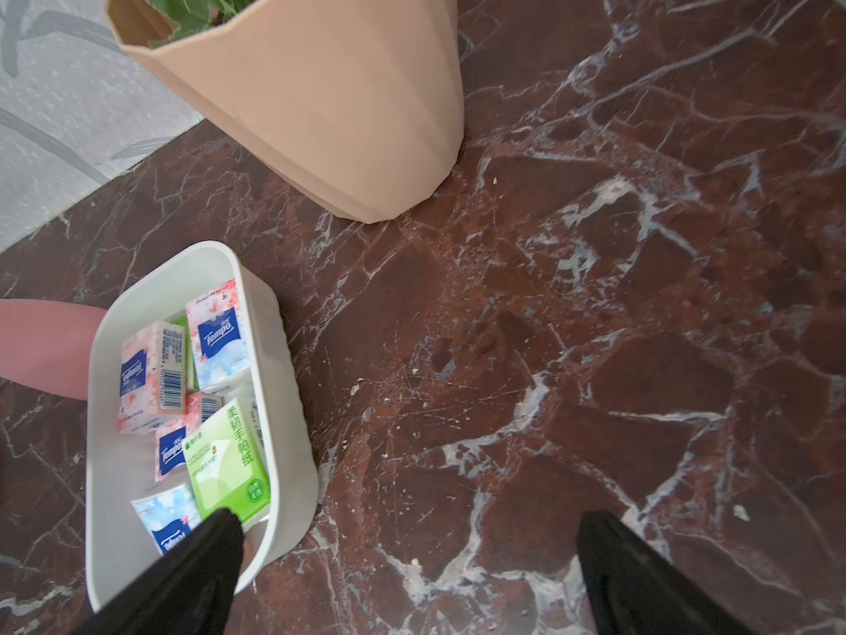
Prompt: Is the peach flower pot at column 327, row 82 on the gripper's right or left side?
Response: left

Prompt: State whether the green packet at column 228, row 472 appears left or right of the gripper.
Response: left

Prompt: How far are the gripper fingertips from the pink bottle? Measure in mm. Number only.
Response: 379

Prompt: Looking at the wrist feed, should the fingers be moved up or down to point at the peach flower pot?
Response: up

